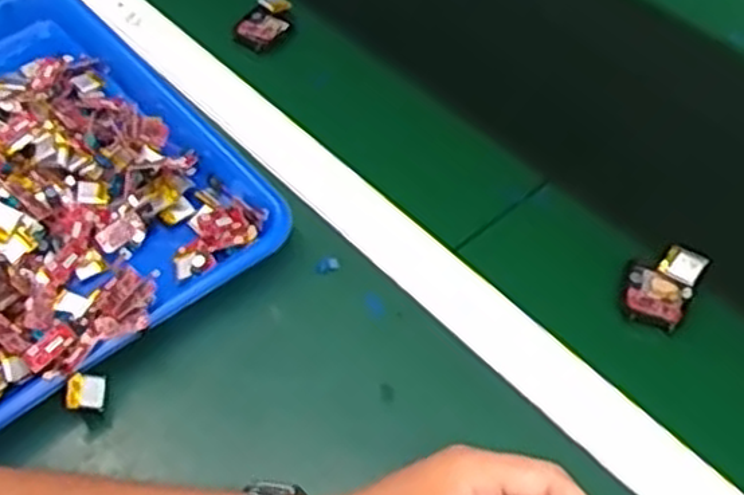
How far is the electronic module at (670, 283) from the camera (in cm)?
53.0
